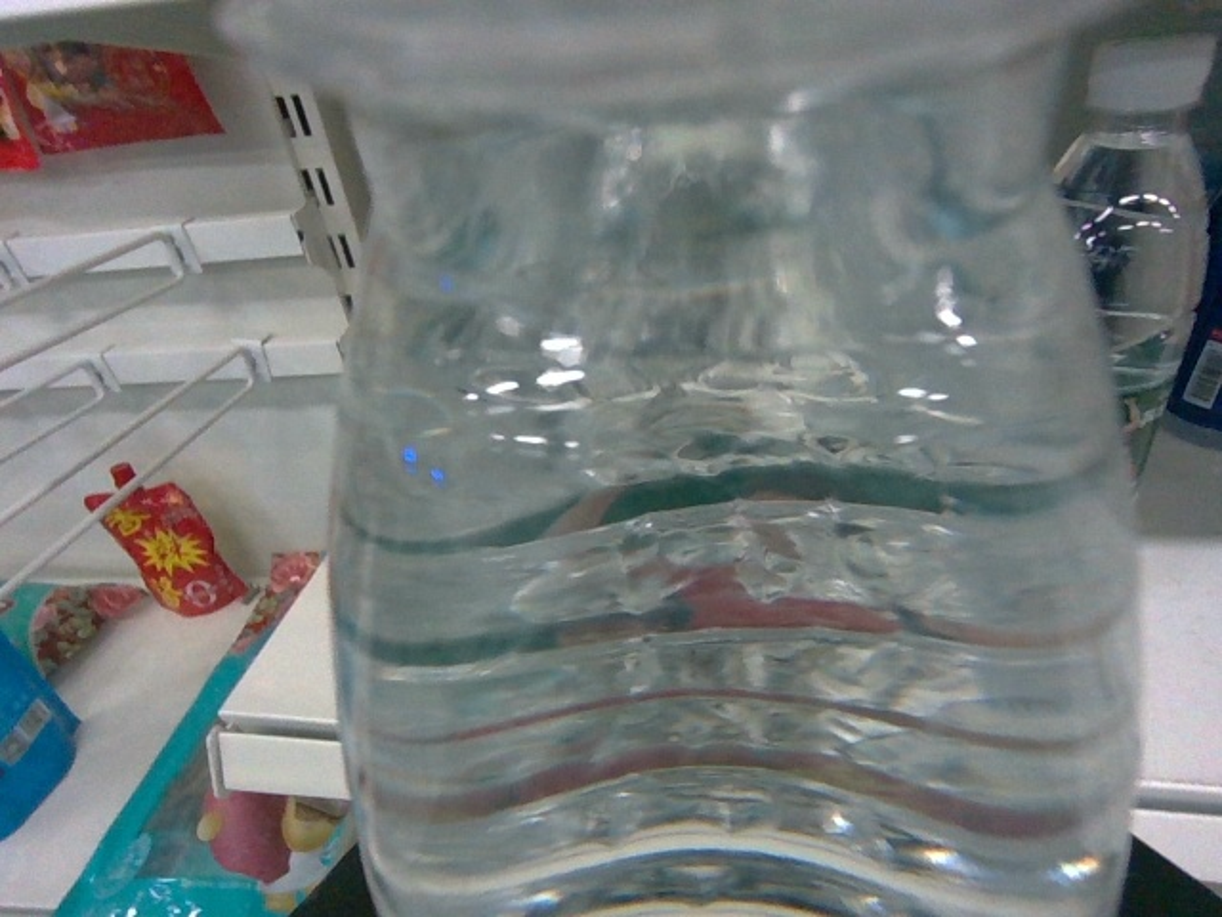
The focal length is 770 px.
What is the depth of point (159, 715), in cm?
66.4
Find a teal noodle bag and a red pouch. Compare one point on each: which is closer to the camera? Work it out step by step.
Teal noodle bag: at (184, 851), depth: about 51.4 cm
Red pouch: at (159, 526), depth: about 71.0 cm
Comparison: 51.4 < 71.0
Closer: teal noodle bag
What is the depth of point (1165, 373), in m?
0.27
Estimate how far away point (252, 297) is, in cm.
60.5
